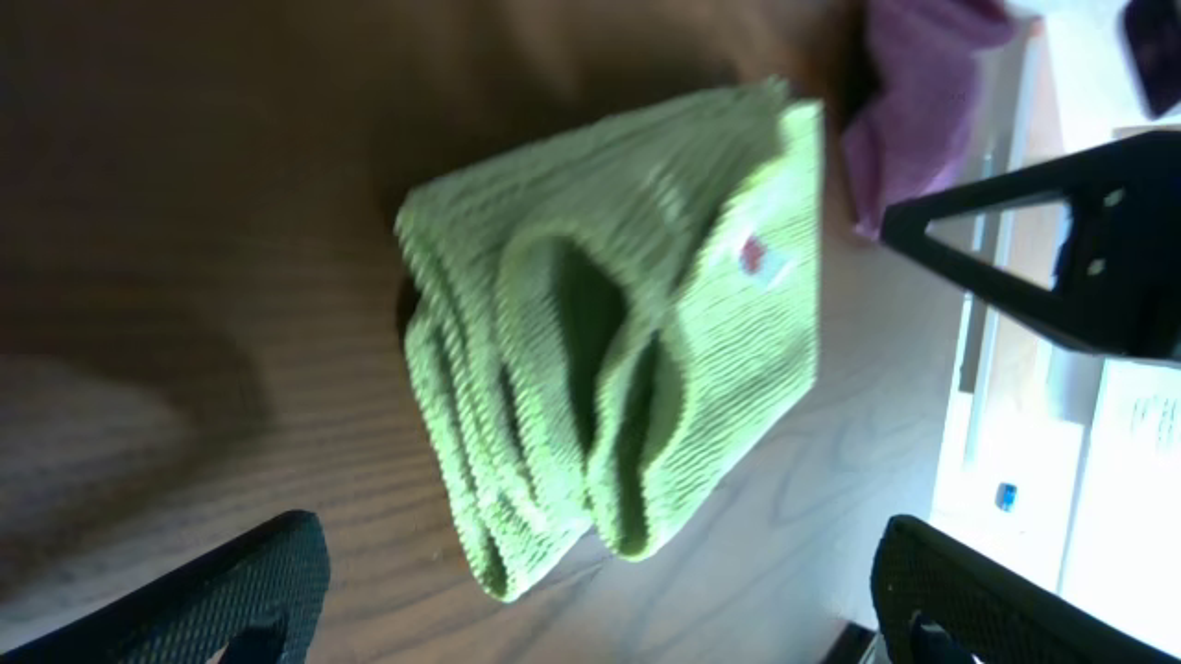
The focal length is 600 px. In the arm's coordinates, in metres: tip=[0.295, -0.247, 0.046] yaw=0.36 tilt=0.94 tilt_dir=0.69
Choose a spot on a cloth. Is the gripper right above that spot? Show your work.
Cloth: pixel (556, 404)
Going straight down, the gripper lands at: (376, 453)
Offset right in the picture ≈ 0.024 m
Offset up in the picture ≈ 0.011 m
Picture right, in the arm's axes = (cos(yaw), sin(yaw)) = (cos(0.36), sin(0.36)) = (0.936, 0.352)
Picture up, in the arm's axes = (-sin(yaw), cos(yaw)) = (-0.352, 0.936)
Move = offset right × picture right + offset up × picture up = 0.024 × (0.936, 0.352) + 0.011 × (-0.352, 0.936) = (0.019, 0.019) m
Goal = tip + move = (0.295, -0.247) + (0.019, 0.019) = (0.314, -0.228) m
Distance to move = √(0.019² + 0.019²) = 0.027 m
Lined up (within 0.02 m)? 0.027 ≥ 0.02, so no
